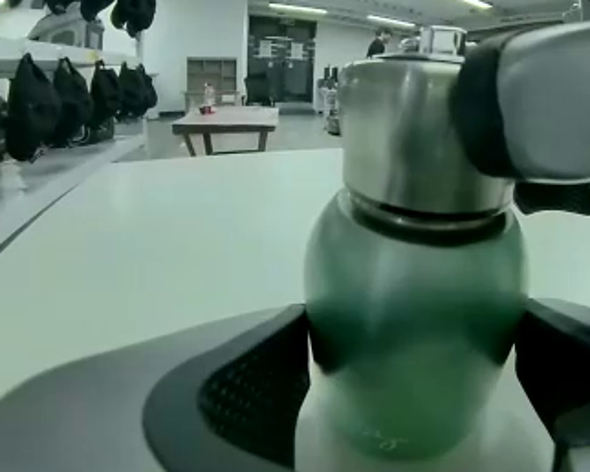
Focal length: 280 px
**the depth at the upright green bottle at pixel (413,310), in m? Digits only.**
0.072

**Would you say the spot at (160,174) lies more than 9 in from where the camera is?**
yes

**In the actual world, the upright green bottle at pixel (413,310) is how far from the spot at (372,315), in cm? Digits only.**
1.2

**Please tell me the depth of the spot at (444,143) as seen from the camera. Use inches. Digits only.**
2.1

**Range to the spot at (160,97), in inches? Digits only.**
179.0

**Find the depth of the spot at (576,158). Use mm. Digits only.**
24

